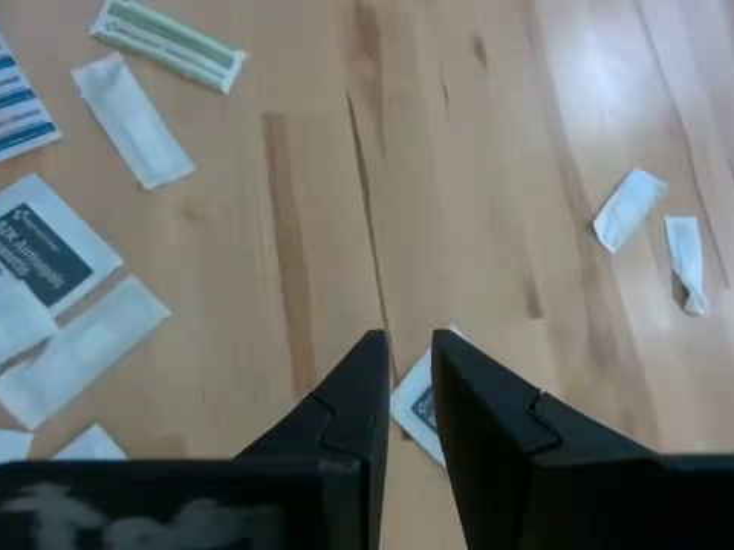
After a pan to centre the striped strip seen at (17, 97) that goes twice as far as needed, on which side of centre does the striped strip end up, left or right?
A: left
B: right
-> B
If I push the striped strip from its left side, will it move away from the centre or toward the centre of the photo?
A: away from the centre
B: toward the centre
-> B
